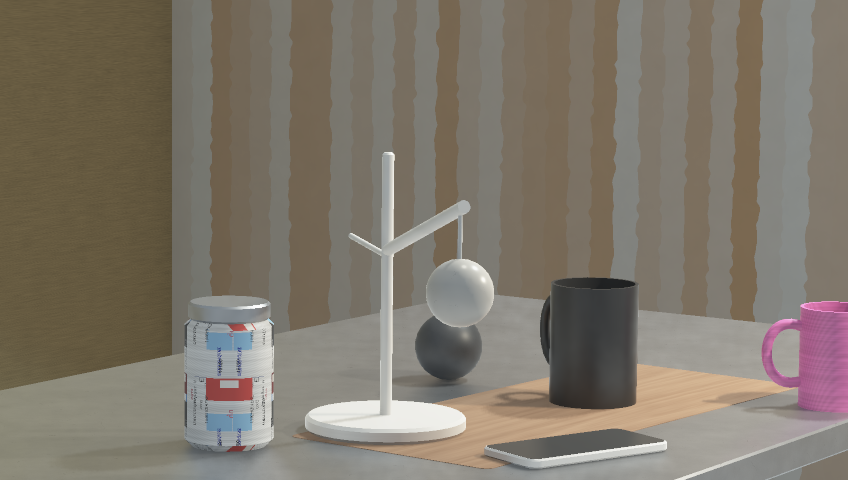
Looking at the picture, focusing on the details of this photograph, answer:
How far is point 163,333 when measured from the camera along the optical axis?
678.7 centimetres

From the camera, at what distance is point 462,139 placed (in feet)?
20.70

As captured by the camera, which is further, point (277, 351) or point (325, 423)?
point (277, 351)

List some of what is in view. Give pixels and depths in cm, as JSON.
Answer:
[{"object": "phone", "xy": [575, 448], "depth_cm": 230.4}]

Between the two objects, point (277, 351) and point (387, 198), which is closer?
point (387, 198)

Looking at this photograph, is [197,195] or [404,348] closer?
[404,348]

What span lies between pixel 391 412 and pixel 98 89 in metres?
4.18

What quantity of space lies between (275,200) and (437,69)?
0.57 meters

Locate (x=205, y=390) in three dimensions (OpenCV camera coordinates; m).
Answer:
(-0.186, 0.128, 2.309)

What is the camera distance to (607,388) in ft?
8.30

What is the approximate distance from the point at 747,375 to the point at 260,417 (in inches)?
24.38

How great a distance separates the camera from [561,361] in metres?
2.54

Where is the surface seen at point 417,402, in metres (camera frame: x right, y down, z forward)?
(-0.006, 0.149, 2.478)

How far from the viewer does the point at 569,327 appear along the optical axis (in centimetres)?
253.0

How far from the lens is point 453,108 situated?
631.3 centimetres

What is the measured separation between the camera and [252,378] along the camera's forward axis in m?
2.31

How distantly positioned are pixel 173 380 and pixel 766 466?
24.58 inches

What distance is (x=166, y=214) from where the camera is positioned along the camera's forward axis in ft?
22.18
